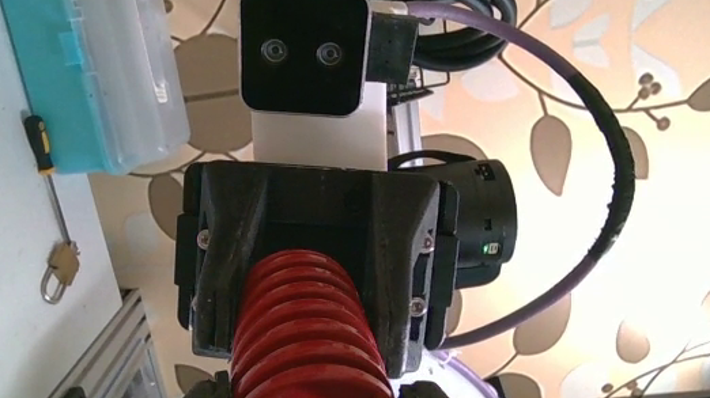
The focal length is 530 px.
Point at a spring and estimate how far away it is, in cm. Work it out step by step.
Pixel: (310, 382)
Edge pixels: (233, 388), (391, 388)
Size in the image = 391 - 233 = 158 px
Real size ≈ 2.6 cm
Distance from the camera = focal length * real size / size in the image = 530 * 2.6 / 158 = 8.7 cm
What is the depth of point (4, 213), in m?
0.492
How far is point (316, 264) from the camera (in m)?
0.126
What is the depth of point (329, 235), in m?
0.164
